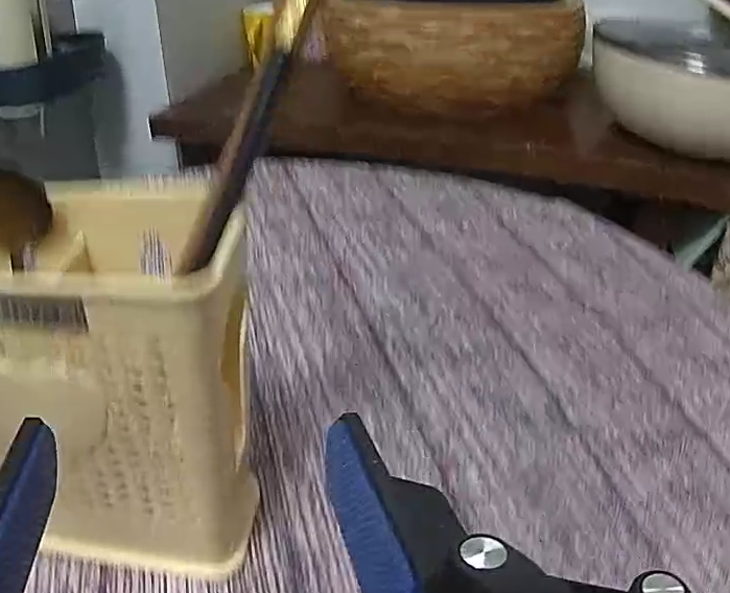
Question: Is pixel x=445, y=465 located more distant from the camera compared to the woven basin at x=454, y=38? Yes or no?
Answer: No

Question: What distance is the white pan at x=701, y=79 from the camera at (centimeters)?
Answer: Approximately 60 cm

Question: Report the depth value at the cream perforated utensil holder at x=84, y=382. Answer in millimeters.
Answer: Approximately 192 mm

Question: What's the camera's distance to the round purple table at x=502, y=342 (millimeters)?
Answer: Approximately 407 mm

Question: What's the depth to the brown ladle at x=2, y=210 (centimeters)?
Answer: Approximately 22 cm

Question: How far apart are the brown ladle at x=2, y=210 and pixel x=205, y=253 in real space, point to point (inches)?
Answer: Approximately 3 in

